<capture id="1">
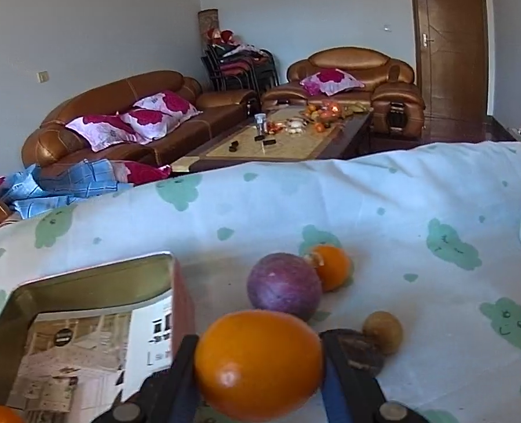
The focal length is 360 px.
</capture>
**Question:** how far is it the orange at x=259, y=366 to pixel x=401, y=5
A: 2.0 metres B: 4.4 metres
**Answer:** B

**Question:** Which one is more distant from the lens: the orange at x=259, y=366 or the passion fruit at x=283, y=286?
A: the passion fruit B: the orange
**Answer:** A

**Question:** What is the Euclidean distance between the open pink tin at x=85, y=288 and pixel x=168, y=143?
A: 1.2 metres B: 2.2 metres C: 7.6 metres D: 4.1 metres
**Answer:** B

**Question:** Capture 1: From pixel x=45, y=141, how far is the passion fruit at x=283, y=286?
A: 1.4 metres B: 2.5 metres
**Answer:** B

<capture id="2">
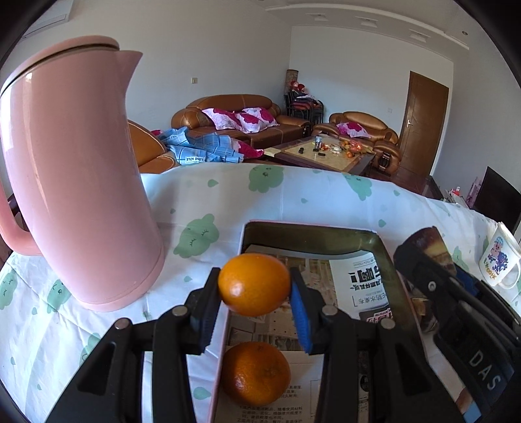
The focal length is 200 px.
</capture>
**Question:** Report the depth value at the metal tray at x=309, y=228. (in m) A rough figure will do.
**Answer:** 0.2 metres.

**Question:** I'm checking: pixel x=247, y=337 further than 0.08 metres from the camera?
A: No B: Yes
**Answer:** B

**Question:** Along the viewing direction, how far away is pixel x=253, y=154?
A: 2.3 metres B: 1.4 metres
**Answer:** B

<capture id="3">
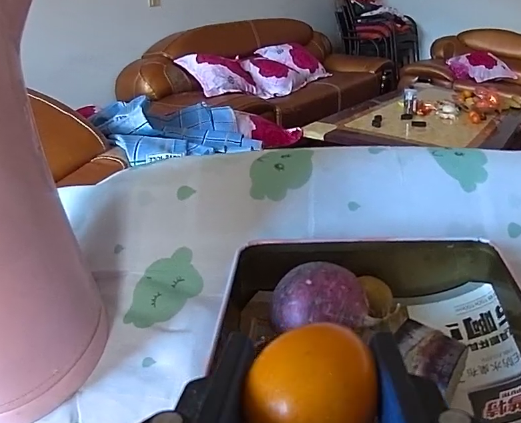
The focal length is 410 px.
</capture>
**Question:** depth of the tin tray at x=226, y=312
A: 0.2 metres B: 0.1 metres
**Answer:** A

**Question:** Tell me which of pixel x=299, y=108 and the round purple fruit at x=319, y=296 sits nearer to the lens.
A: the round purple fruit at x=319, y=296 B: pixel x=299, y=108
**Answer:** A

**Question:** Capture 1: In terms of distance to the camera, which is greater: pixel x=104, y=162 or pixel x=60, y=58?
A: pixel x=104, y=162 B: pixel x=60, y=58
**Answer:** B

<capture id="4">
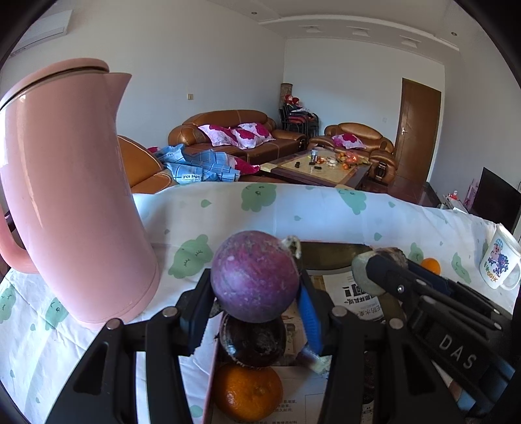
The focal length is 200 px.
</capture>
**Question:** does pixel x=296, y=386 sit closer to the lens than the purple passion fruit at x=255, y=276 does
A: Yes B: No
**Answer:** B

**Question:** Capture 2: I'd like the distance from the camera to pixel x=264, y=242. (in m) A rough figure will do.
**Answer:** 0.2 metres.

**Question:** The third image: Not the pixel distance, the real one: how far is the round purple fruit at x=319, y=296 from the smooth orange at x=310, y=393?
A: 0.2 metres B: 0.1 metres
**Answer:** B

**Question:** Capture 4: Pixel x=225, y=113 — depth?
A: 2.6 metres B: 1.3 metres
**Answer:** A

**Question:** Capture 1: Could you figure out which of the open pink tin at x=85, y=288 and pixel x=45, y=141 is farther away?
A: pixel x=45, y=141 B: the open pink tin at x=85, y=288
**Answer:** A

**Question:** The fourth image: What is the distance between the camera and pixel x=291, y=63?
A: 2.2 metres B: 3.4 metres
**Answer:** B

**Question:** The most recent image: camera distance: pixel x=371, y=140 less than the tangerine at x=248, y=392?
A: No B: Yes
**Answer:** A

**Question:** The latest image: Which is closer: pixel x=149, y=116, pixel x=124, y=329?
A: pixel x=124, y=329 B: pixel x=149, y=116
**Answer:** A

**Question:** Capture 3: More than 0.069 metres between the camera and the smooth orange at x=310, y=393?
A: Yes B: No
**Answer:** A

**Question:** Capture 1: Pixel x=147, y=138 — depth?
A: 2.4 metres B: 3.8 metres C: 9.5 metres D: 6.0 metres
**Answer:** A

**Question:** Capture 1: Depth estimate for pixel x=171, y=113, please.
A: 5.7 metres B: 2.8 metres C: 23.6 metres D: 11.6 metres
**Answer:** B

